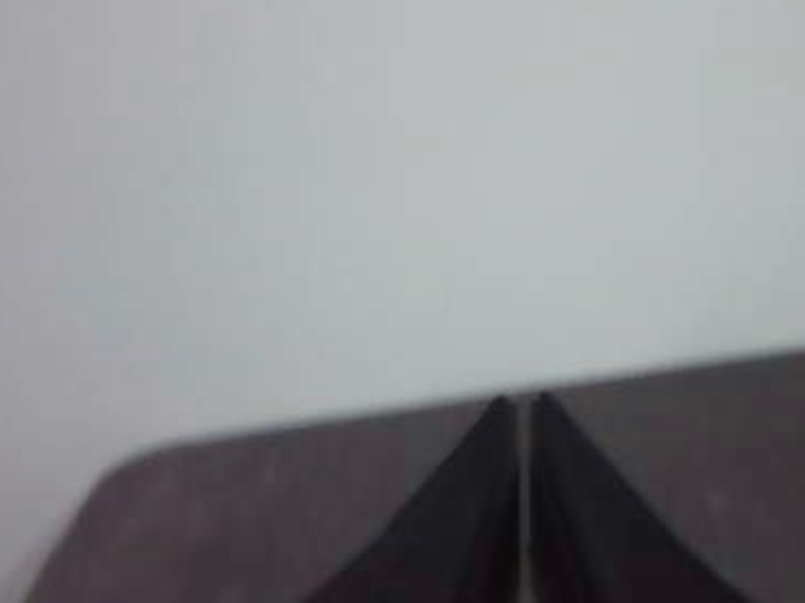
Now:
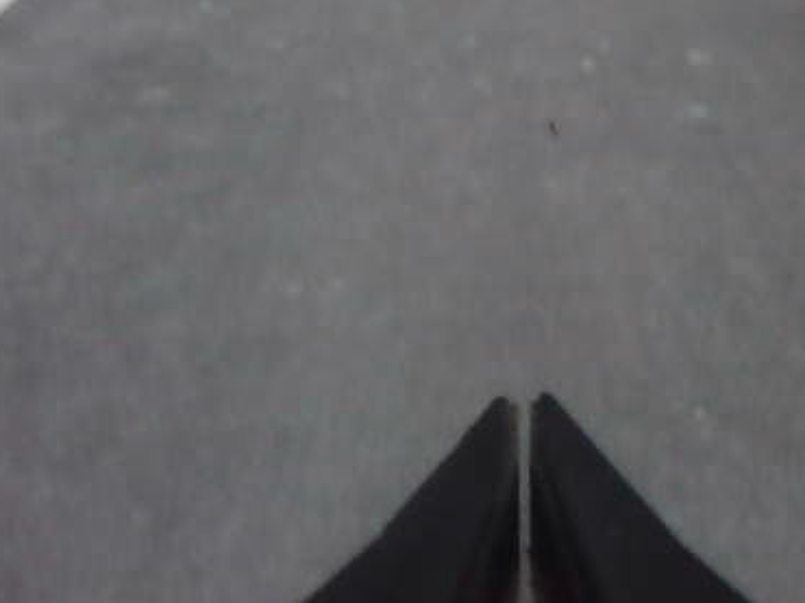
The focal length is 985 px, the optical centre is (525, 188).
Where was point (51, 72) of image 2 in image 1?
[137, 577]
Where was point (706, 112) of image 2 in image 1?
hidden
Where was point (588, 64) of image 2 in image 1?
hidden
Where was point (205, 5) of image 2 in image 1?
[269, 473]
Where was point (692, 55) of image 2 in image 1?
[709, 500]
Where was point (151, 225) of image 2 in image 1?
out of view
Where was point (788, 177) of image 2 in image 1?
out of view
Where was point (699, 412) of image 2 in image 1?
out of view
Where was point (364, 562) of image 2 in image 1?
on the gripper
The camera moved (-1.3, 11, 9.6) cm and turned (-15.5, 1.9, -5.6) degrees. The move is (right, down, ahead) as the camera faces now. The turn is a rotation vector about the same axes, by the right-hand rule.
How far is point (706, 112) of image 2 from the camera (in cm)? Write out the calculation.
Same point in image 1: hidden, so can't triangulate
Depth by eye ≈ 50.8 cm
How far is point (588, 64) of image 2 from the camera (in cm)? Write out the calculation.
Same point in image 1: hidden, so can't triangulate
Depth by eye ≈ 56.3 cm
